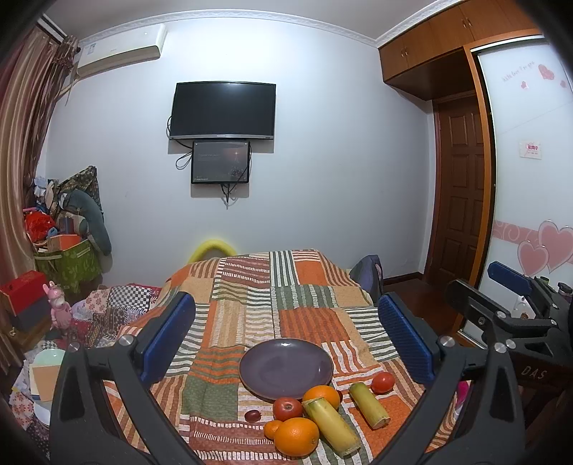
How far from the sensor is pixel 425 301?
5.639 feet

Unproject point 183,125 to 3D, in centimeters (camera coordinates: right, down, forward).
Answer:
(-69.3, -70.9, 123.9)

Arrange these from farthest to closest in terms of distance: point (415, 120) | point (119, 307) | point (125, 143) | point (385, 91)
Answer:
1. point (415, 120)
2. point (385, 91)
3. point (125, 143)
4. point (119, 307)

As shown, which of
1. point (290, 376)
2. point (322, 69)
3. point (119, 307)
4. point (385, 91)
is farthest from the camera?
point (385, 91)

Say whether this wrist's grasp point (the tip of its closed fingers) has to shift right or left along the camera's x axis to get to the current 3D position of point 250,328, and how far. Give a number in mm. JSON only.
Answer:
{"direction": "left", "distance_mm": 97}

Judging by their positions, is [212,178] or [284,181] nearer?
[212,178]

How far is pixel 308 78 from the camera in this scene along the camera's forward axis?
1.446 m

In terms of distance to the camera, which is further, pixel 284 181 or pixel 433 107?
pixel 433 107

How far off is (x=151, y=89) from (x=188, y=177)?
787 millimetres

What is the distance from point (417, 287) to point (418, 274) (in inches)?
8.83

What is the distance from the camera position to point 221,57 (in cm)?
123.5

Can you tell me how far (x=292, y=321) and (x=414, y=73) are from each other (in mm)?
2048

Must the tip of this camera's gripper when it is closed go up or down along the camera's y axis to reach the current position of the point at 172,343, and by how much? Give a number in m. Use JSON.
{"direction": "down", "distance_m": 0.019}

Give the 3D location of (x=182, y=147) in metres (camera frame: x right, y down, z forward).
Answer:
(-0.725, -0.580, 1.329)

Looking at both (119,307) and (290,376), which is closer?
(290,376)

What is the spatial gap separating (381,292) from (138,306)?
5.496ft

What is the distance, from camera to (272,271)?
33.38 inches

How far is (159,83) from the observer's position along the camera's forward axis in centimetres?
115.5

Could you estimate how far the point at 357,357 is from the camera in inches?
17.14

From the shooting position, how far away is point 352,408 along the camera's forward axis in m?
0.282

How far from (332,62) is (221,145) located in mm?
1209

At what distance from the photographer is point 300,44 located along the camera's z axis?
135.4 cm

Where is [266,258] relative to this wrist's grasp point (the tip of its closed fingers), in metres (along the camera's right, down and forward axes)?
(-0.085, 0.084, 0.793)

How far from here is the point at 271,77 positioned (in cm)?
137.6

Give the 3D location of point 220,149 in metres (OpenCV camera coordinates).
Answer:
(-0.443, -0.535, 1.339)

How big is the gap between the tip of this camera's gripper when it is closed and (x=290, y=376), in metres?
0.361

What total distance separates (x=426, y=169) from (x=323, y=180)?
1.267 meters
